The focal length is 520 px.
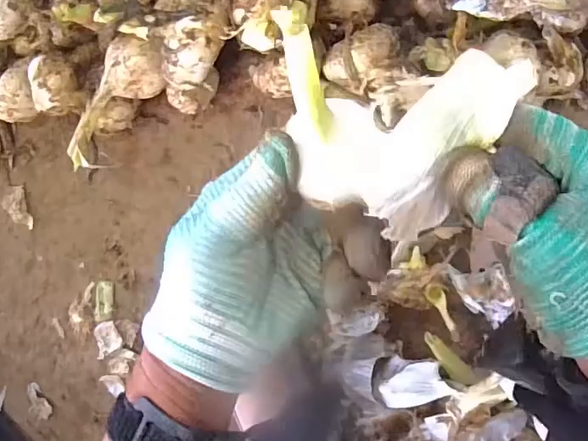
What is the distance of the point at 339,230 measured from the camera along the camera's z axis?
21.3 cm

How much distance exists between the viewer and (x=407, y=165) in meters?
0.186

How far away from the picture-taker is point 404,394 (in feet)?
1.228

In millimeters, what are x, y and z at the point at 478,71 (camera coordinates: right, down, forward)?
(55, -49, 152)

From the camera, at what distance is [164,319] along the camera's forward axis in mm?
217

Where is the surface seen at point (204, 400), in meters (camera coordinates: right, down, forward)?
(-0.043, 0.079, 0.224)

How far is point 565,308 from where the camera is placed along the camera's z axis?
0.155 m

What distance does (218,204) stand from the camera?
0.683 feet

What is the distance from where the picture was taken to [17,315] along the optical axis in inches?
18.32

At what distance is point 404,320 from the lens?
0.411 metres

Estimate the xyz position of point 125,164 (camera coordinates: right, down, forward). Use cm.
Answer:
(-14.2, -4.9, 41.9)

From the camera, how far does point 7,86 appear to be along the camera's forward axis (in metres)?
0.354
